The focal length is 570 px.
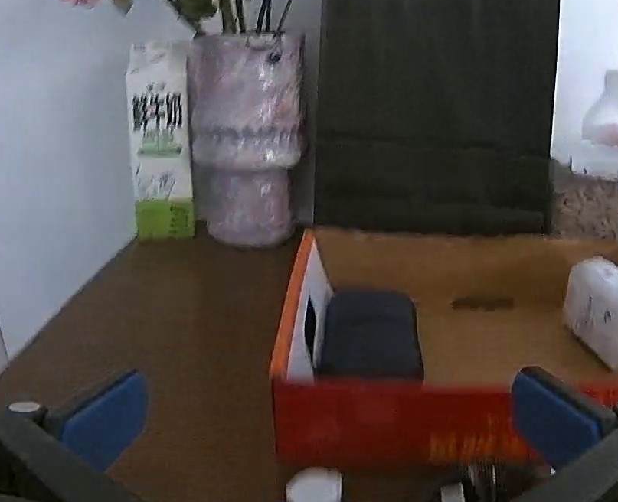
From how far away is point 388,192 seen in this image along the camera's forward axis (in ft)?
2.021

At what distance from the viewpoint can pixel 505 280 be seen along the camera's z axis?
20.03 inches

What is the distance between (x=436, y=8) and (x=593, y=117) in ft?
0.882

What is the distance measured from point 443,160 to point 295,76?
18.4 centimetres

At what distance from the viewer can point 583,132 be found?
26.14 inches

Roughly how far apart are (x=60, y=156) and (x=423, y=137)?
52.0cm

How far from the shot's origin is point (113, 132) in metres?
0.749

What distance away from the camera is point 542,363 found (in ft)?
1.412

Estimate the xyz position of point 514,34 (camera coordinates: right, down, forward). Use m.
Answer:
(0.211, -0.222, 0.532)

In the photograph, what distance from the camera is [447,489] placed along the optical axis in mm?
285

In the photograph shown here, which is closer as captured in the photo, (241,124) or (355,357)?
(355,357)

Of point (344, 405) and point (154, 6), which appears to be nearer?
point (344, 405)

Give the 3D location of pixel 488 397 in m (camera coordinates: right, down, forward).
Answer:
(0.096, 0.080, 0.291)

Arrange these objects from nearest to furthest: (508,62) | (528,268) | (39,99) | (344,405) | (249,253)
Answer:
(344,405) < (528,268) < (508,62) < (249,253) < (39,99)

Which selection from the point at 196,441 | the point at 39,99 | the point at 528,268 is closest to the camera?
the point at 196,441

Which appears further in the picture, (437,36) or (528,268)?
(437,36)

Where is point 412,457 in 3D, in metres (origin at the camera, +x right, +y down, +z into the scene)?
(0.059, 0.120, 0.314)

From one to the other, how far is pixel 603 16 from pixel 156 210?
608mm

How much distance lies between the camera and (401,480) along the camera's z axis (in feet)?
1.048

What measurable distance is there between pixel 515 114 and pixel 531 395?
0.499 meters

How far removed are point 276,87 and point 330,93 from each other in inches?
2.25

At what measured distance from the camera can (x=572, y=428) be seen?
0.341ft

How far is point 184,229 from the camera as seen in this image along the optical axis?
68.5 cm
